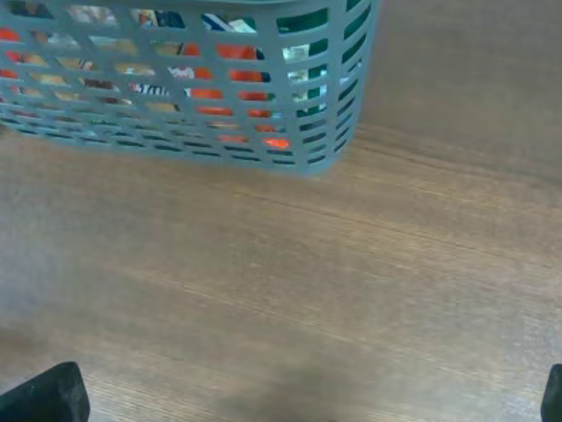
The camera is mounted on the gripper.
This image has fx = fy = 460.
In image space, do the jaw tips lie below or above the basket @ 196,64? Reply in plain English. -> In the picture, the jaw tips are below the basket @ 196,64.
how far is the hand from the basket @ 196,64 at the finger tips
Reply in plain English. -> The Euclidean distance from the gripper fingertips to the basket @ 196,64 is 21.4 centimeters.
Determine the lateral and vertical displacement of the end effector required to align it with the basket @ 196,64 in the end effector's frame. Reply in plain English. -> Aligning the claw with the basket @ 196,64 in the tool frame takes 6.9 centimeters left and 4.2 centimeters up.
